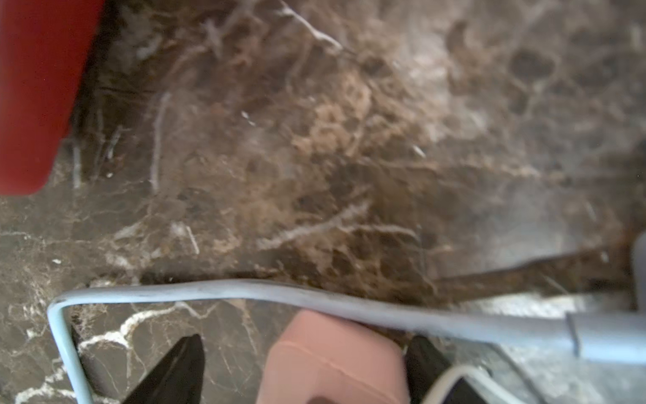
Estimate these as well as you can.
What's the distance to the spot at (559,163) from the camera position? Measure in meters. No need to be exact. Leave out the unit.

0.08

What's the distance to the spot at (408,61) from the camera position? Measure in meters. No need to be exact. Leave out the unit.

0.09

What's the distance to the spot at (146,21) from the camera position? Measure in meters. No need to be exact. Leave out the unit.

0.11

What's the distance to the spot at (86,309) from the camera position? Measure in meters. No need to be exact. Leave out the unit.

0.16

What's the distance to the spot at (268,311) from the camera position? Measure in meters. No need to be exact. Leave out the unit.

0.12

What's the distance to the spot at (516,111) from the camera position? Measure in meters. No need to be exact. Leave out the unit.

0.08

